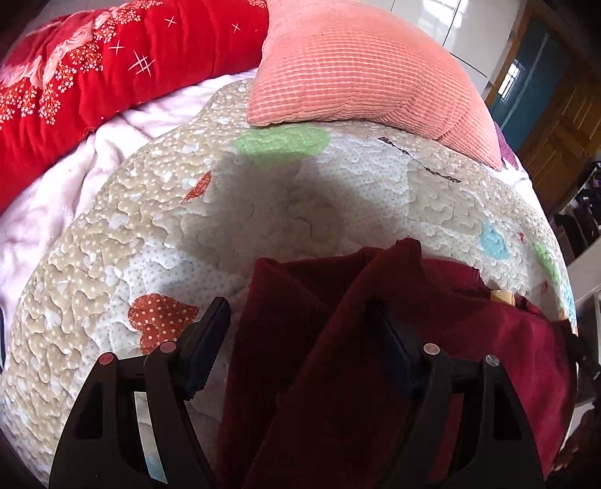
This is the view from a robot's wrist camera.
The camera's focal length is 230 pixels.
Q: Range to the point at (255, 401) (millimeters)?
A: 85 mm
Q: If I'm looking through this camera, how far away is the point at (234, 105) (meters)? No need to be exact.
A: 0.23 m
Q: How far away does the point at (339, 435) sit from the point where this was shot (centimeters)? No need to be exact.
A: 8 cm
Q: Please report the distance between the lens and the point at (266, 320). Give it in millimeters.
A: 104 mm
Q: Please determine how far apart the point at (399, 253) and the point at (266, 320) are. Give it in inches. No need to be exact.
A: 3 in
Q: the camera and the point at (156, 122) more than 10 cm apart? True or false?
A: true
